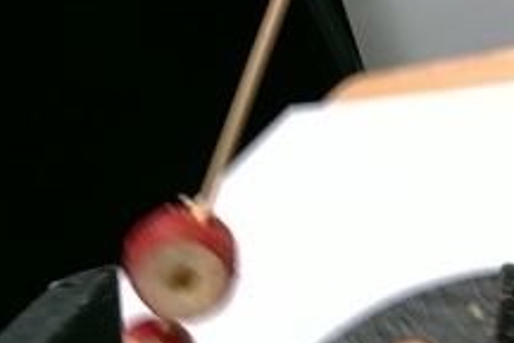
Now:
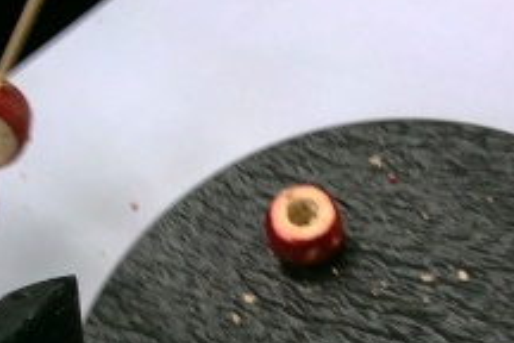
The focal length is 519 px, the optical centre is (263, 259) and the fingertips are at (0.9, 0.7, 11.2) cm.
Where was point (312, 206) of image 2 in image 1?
out of view
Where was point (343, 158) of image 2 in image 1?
[443, 312]
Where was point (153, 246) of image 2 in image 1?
out of view
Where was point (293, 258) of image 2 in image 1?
out of view
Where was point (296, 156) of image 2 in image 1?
[397, 314]
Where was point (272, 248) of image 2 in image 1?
out of view
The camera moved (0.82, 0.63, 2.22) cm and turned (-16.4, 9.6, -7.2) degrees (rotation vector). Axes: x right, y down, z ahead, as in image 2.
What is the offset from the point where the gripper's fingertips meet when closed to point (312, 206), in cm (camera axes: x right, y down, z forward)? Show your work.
Match in image 1: out of view, so can't triangulate
Estimated depth ≈ 19.9 cm
Right of the camera = (x − centre x) × depth / focal length = (312 − 263) × 19.9 / 519 = 1.9 cm
Down from the camera = (y − centre y) × depth / focal length = (206 − 259) × 19.9 / 519 = -2.0 cm
From the fingertips = (right, down, depth) − fingertips = (1.9, -2.0, 19.9) − (0.9, 0.7, 11.2) = (1.0, -2.7, 8.7) cm
Between the fingers? no
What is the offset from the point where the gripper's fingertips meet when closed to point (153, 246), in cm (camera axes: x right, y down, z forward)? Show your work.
Match in image 1: out of view, so can't triangulate
Estimated depth ≈ 22.5 cm
Right of the camera = (x − centre x) × depth / focal length = (153 − 263) × 22.5 / 519 = -4.8 cm
Down from the camera = (y − centre y) × depth / focal length = (246 − 259) × 22.5 / 519 = -0.6 cm
From the fingertips = (right, down, depth) − fingertips = (-4.8, -0.6, 22.5) − (0.9, 0.7, 11.2) = (-5.7, -1.3, 11.3) cm
Between the fingers? no
